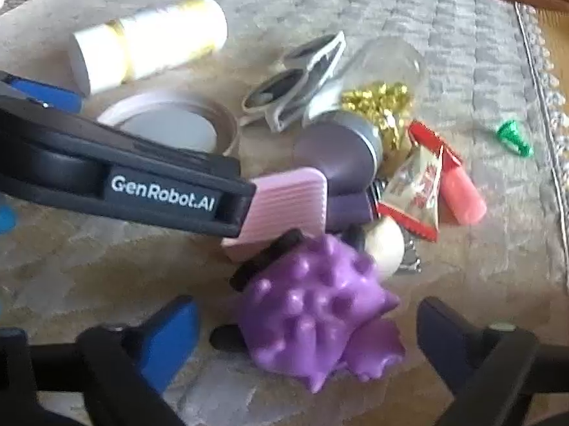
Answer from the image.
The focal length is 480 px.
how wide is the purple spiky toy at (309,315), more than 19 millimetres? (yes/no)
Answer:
Yes
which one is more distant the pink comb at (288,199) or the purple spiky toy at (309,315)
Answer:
The pink comb
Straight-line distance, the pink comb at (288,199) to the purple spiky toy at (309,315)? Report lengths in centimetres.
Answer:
8.2 centimetres
